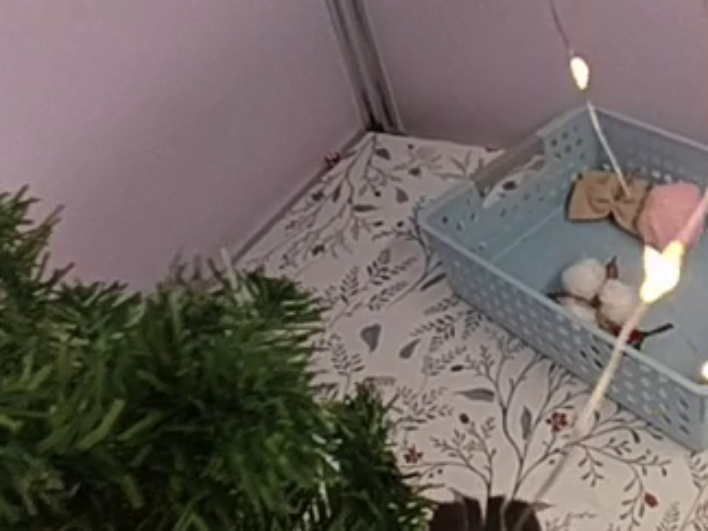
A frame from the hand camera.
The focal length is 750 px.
Relative to the surface at [254, 525], the surface at [250, 42] is further back by 58 cm.
The depth at the surface at [564, 202] is 68 cm.
The surface at [556, 178] sits 66 cm from the camera.
Of the surface at [556, 457] and the surface at [97, 462], the one farther from the camera is the surface at [556, 457].
Along the camera's viewing axis, the surface at [486, 46] is 78 cm out.
